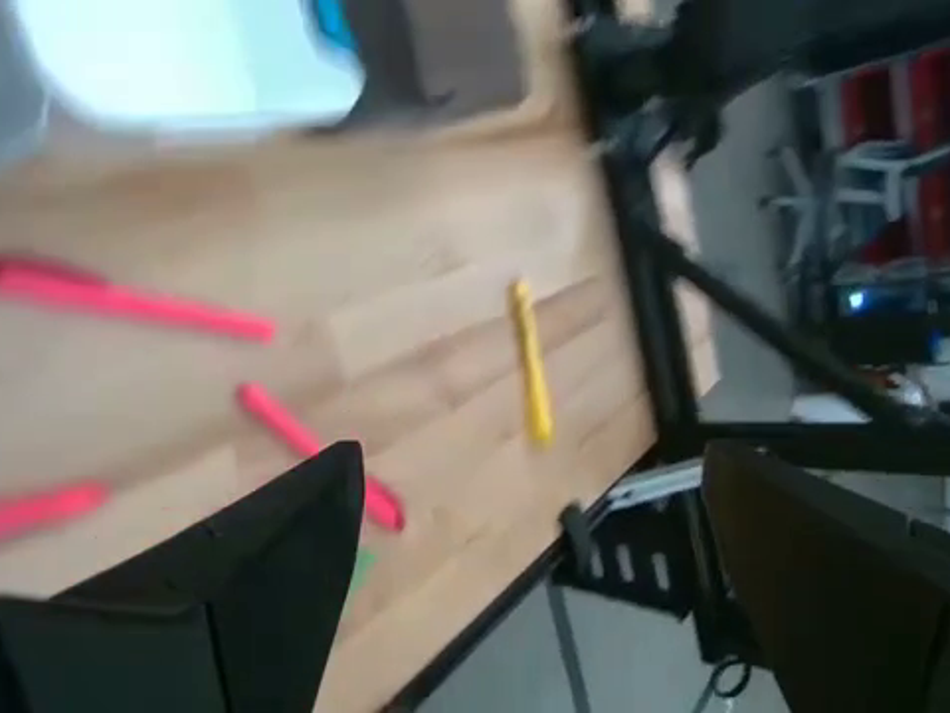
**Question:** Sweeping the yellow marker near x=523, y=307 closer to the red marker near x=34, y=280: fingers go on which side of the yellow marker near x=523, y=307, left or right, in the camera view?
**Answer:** right

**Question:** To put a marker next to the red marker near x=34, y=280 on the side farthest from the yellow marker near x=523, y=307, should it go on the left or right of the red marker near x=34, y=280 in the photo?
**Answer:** left

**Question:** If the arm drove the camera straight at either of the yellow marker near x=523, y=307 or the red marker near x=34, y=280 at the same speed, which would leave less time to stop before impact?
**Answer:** the red marker

